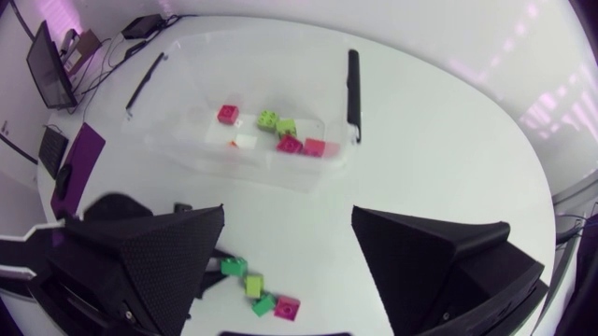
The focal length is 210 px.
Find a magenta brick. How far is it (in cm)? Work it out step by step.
Location: (290, 145)
Edge pixels: (279, 142), (302, 147)
Apparent span = sqrt((302 - 279)^2 + (147 - 142)^2) = 24 px
Physical span ≈ 3.9 cm
Distance from the camera = focal length * physical span / apparent span = 210 * 3.9 / 24 = 34.1 cm
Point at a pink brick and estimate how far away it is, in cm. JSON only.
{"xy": [229, 110], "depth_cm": 39.1}
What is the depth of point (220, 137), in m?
0.394
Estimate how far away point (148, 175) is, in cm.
37.6
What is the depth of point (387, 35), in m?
0.457
